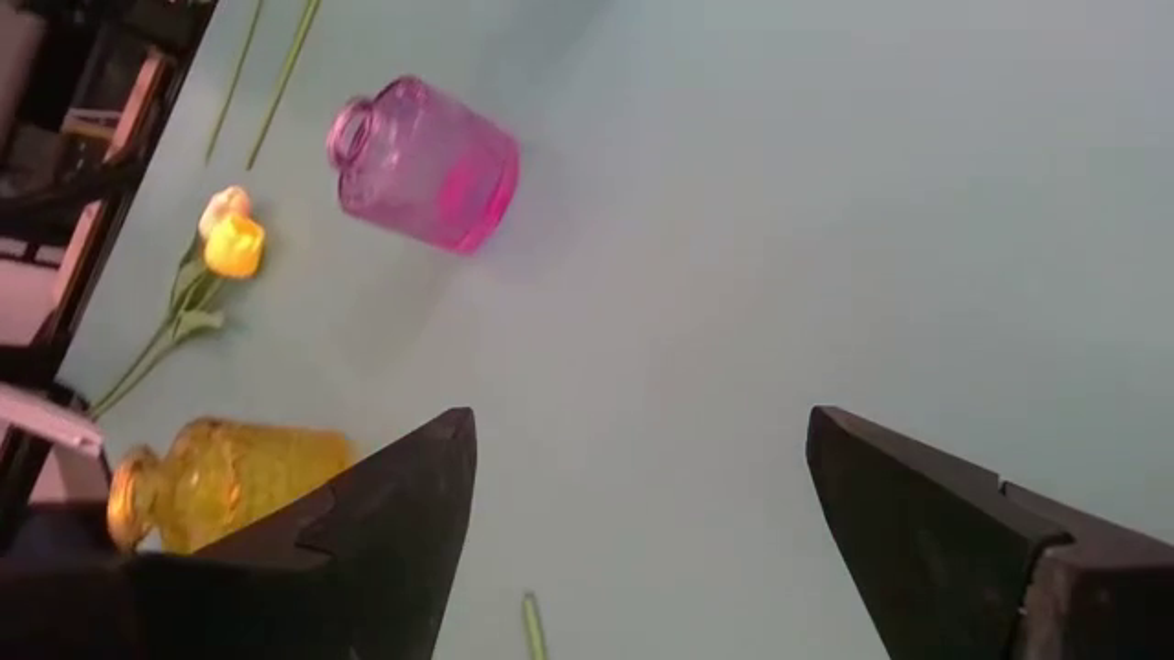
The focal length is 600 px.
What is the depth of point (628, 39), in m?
0.285
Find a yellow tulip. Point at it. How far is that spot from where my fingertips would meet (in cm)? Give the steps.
Where the fingertips would meet: pixel (656, 433), depth: about 10.9 cm
Yellow tulip: pixel (233, 246), depth: about 41.3 cm
Ahead = object depth - fingertip depth = 41.3 - 10.9 = 30.4 cm
Right of the fingertips: about -26.6 cm
Down from the fingertips: about -7.9 cm
Straight-line distance = sqrt(ahead^2 + right^2 + down^2) = sqrt(30.4^2 + (-26.6)^2 + (-7.9)^2) = 41.2 cm
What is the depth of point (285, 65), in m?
0.451
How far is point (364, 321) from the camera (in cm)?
35.9
